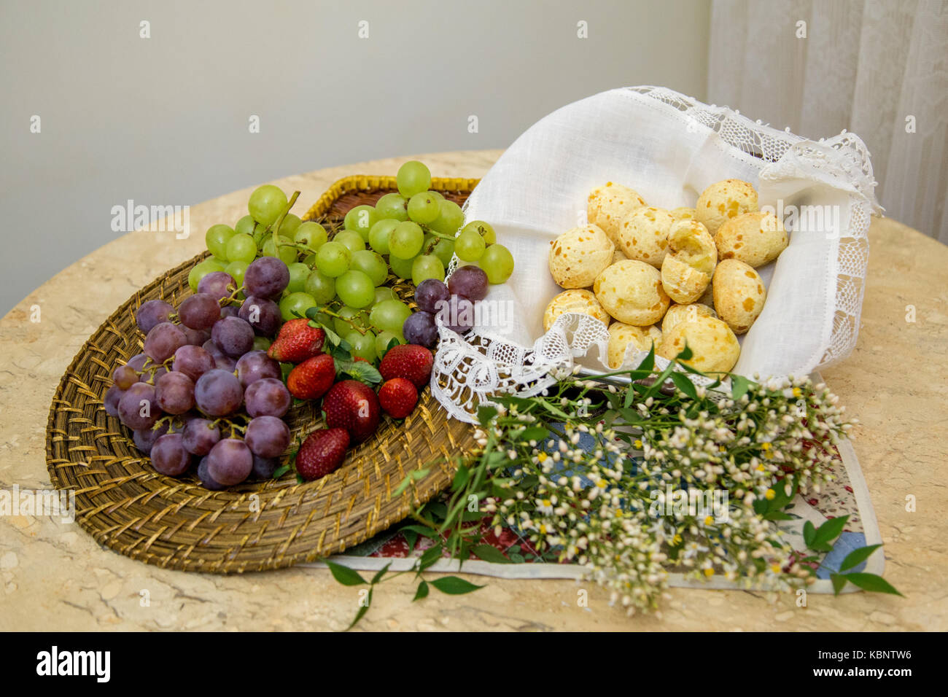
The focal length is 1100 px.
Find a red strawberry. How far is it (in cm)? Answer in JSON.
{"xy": [351, 409], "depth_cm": 65.3}
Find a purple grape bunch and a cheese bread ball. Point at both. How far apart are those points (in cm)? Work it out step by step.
Purple grape bunch: pixel (208, 380), depth ≈ 64.3 cm
Cheese bread ball: pixel (631, 292), depth ≈ 69.8 cm
Offset across the image ≈ 26.0 cm
Depth offset = 69.8 − 64.3 = 5.5 cm
Straight-line distance = √(offset across the image² + depth offset²) = √(26.0² + 5.5²) = 26.6 cm
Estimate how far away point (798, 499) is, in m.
0.630
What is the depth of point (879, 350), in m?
0.744
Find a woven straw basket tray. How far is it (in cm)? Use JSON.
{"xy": [247, 505], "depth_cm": 61.9}
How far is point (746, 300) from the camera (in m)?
0.691
